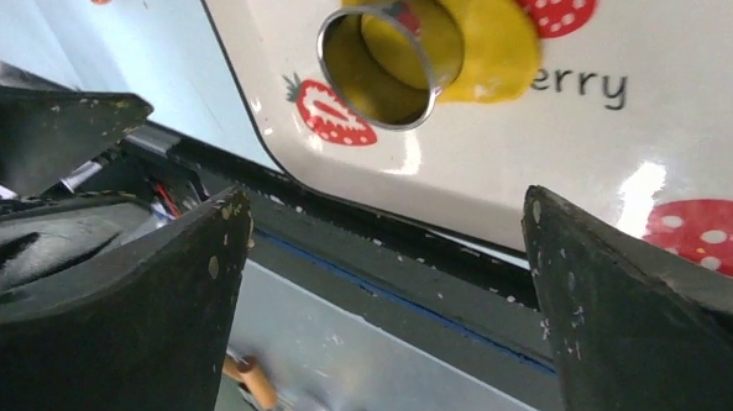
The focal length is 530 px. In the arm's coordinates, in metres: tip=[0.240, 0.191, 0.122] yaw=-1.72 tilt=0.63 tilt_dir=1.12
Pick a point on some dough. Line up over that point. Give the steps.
Dough: at (496, 31)
Going straight down, the gripper lands at: (533, 39)
Gap right in the picture ≈ -0.016 m
Gap up in the picture ≈ -0.001 m
Picture right, in the arm's axes = (cos(yaw), sin(yaw)) = (cos(-1.72), sin(-1.72)) = (-0.149, -0.989)
Picture up, in the arm's axes = (-sin(yaw), cos(yaw)) = (0.989, -0.149)
Move = gap right × picture right + gap up × picture up = -0.016 × (-0.149, -0.989) + (-0.001) × (0.989, -0.149) = (0.001, 0.016) m
Goal = tip + move = (0.240, 0.191) + (0.001, 0.016) = (0.241, 0.207) m
Distance to move = √(0.001² + 0.016²) = 0.016 m
Lined up to begin with (within 0.02 m)? 0.016 < 0.02, so yes
